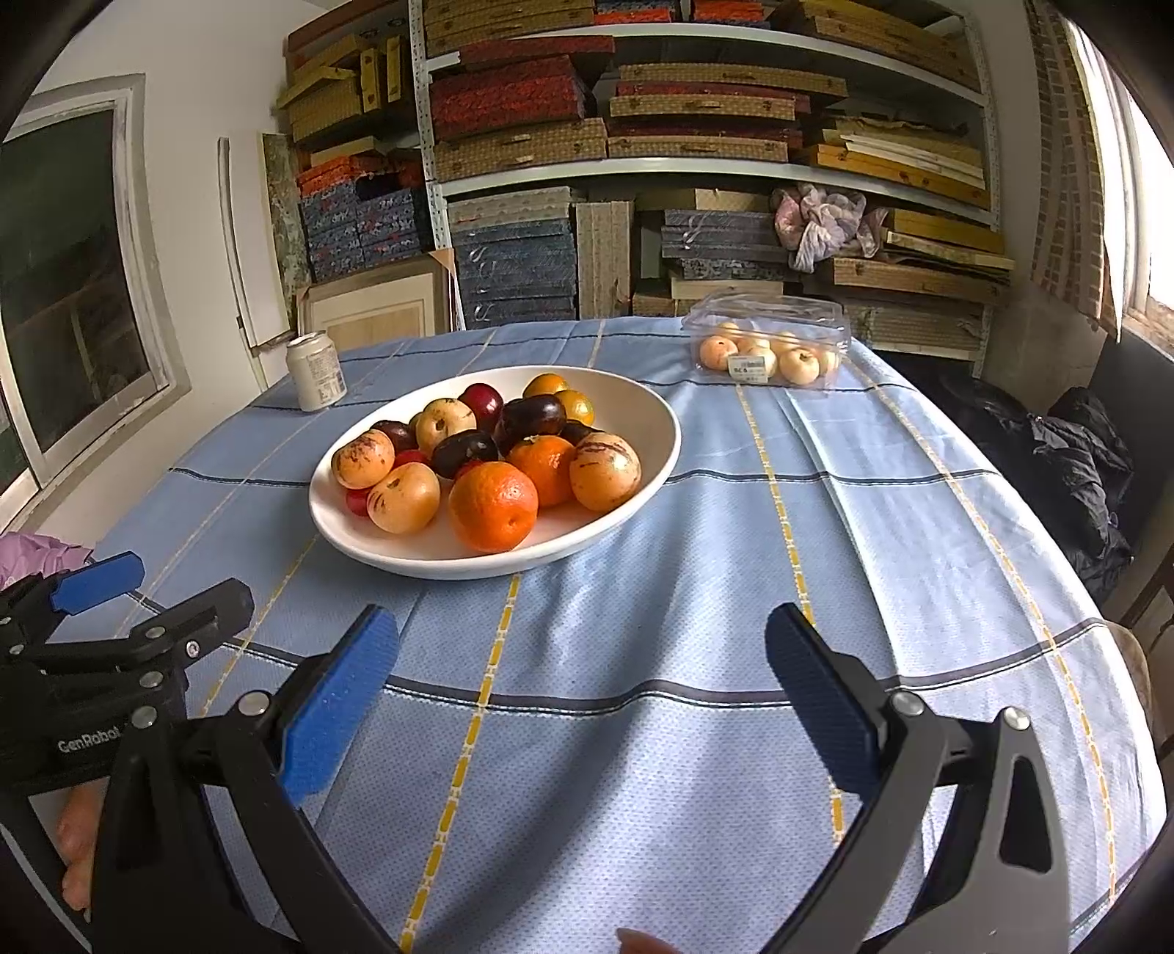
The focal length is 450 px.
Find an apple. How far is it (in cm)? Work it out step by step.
Location: (446, 415)
Edge pixels: (416, 437), (468, 406)
Apparent size = √((468 - 416)² + (437 - 406)²) = 61 px
Physical size ≈ 4.4 cm
Distance from the camera = focal length × physical size / apparent size = 450 × 4.4 / 61 = 32.5 cm
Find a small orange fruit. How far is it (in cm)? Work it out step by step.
Location: (491, 498)
Edge pixels: (448, 506), (538, 506)
Apparent size = 538 - 448 = 90 px
Physical size ≈ 4.6 cm
Distance from the camera = focal length × physical size / apparent size = 450 × 4.6 / 90 = 23.0 cm
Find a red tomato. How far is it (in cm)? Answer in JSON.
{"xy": [356, 498], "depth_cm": 26.4}
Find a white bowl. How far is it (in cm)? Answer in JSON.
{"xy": [629, 409], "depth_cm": 34.5}
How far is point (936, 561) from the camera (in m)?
0.206
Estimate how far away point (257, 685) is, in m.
0.179
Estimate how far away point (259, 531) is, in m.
0.290
